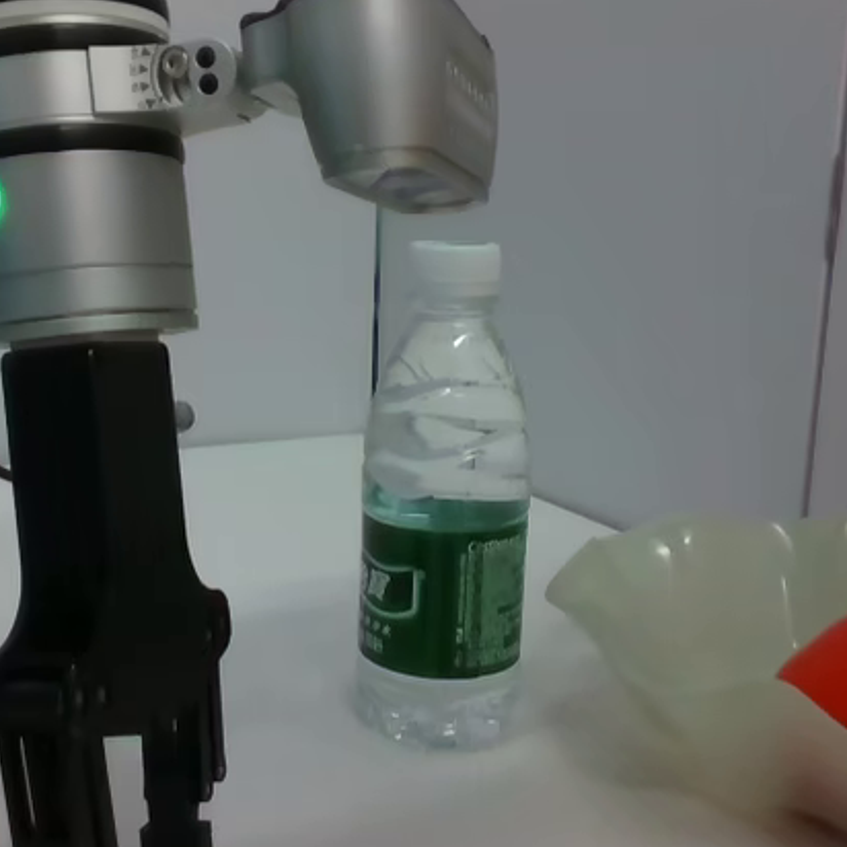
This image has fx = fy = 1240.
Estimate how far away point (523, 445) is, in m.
0.430
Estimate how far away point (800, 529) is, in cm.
52.8
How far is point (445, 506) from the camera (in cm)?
41.8
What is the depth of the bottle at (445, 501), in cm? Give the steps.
Real span ≈ 17.6 cm
Edges: (438, 747), (454, 246)
Span in pixels = √((454 - 438)² + (747 - 246)²) = 501 px
Distance = focal length · real span / span in pixels = 1240 · 17.6 / 501 = 43.6 cm
